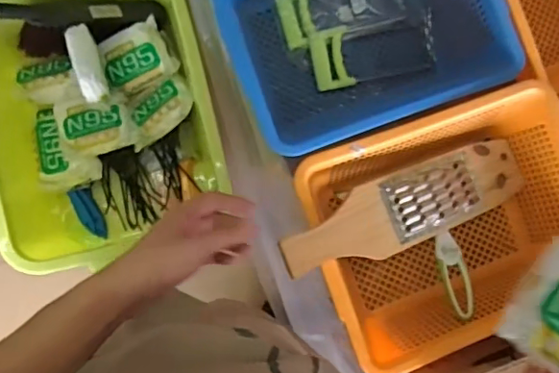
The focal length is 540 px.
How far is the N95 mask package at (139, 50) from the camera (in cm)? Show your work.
Endpoints: (105, 74), (168, 40)
True size ≈ 13.3 cm
Apparent size = √((168 - 105)² + (74 - 40)²) = 72 px
Depth = focal length × true size / apparent size = 540 × 13.3 / 72 = 99.8 cm
